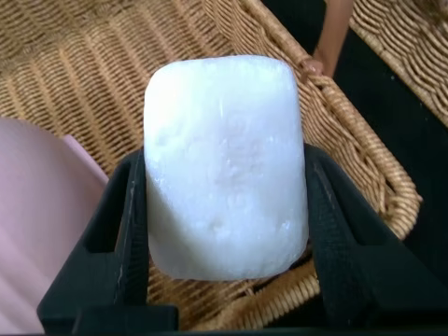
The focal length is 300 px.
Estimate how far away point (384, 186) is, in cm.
15.4
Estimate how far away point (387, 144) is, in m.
0.22
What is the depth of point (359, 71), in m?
0.24
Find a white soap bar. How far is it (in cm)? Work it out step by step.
Position in the image: (223, 132)
Endpoints: (219, 57), (230, 279)
Size in pixels = sqrt((230 - 219)^2 + (279 - 57)^2) = 222 px
Actual size ≈ 8.2 cm
Distance from the camera = focal length * actual size / size in pixels = 300 * 8.2 / 222 = 11.1 cm
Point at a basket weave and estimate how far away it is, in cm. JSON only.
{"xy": [49, 62], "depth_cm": 28.4}
